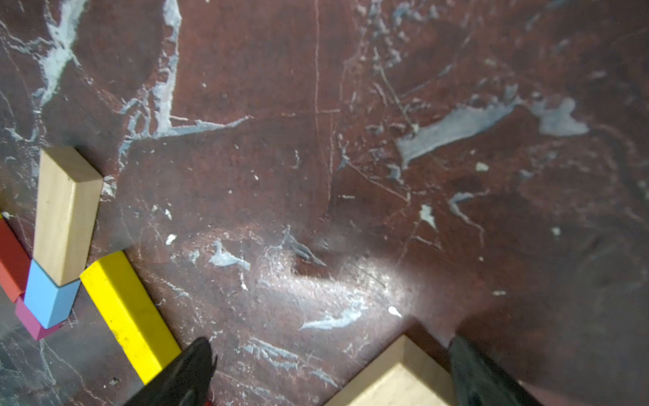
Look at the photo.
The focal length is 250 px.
Please report the distance between the lens and the spot at pixel (45, 91).
Answer:
6.0 inches
which one is more distant the spot at pixel (188, 101) or the spot at pixel (617, 296)
Answer:
The spot at pixel (188, 101)
Checking: how far is the spot at pixel (45, 91) from the spot at pixel (617, 296)?
Answer:
11.0 inches
What distance is the spot at pixel (215, 279) from the camera at?
Answer:
5.4 inches
Tell me the distance between the spot at pixel (215, 279) and the spot at pixel (188, 101).
Answer:
3.3 inches
How far back from the lens is the spot at pixel (377, 253)?
Answer:
3.9 inches
What is the true 3D distance from the spot at pixel (612, 164) to the spot at pixel (439, 158)?
Answer:
1.7 inches
What's the z-distance of the spot at pixel (612, 164) from the camera?
Answer:
2.6 inches
